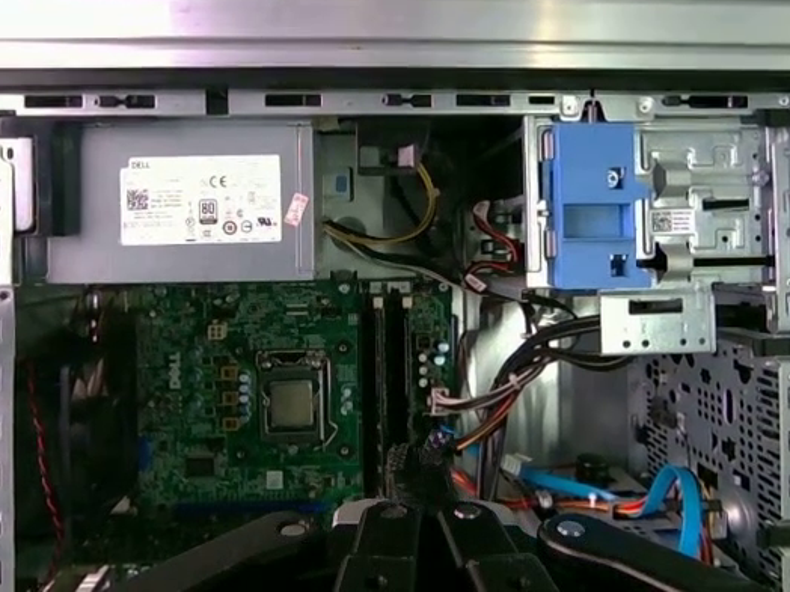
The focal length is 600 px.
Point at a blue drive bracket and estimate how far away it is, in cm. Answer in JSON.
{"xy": [591, 186], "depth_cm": 29.1}
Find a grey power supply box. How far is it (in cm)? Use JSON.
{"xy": [193, 201], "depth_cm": 29.1}
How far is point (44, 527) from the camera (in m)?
0.287
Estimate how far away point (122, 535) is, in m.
0.387
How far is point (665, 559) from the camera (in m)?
0.088
